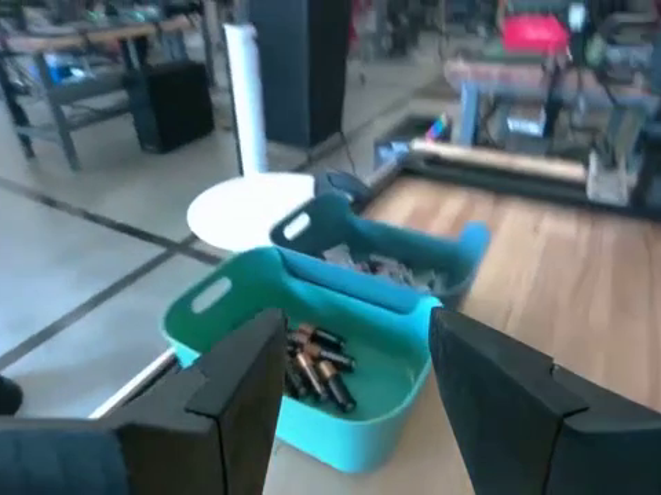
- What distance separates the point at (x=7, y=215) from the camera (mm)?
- Estimated at 2619 millimeters.
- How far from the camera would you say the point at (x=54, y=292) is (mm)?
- About 1981 millimeters.
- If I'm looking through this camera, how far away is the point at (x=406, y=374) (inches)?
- 15.3 inches or so.
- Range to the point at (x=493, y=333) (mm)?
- The camera is 89 millimeters from the point at (x=493, y=333).
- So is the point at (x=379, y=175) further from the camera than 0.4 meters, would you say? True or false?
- true
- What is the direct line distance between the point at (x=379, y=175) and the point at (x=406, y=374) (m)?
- 0.409 meters
